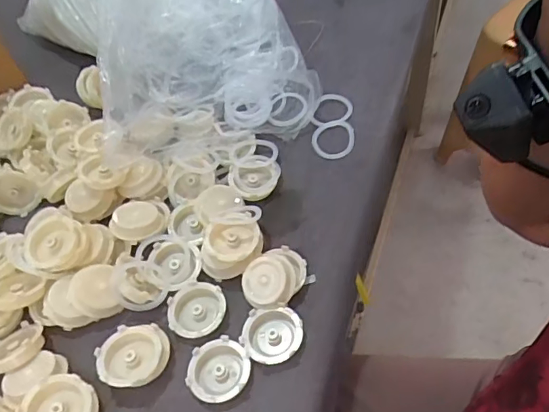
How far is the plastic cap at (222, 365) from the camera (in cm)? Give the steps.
Edges: (222, 335), (222, 403)
True span ~ 6.5 cm
Span in the image = 403 - 335 = 68 px
Focal length ~ 480 px
Distance from the camera = focal length * true span / span in the image = 480 * 6.5 / 68 = 45.9 cm
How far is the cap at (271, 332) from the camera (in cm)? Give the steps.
Edges: (239, 337), (303, 337)
True span ~ 6.4 cm
Span in the image = 303 - 239 = 64 px
Distance from the camera = focal length * true span / span in the image = 480 * 6.4 / 64 = 48.0 cm
